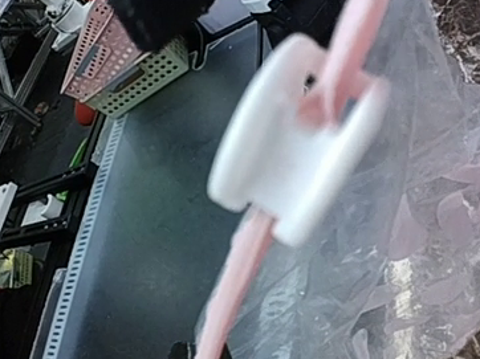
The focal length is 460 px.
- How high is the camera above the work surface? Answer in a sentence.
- The camera is at 14.8 in.
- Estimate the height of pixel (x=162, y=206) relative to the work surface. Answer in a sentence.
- Its height is 0.0 in.
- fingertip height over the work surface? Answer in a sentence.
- I'd estimate 11.6 in.
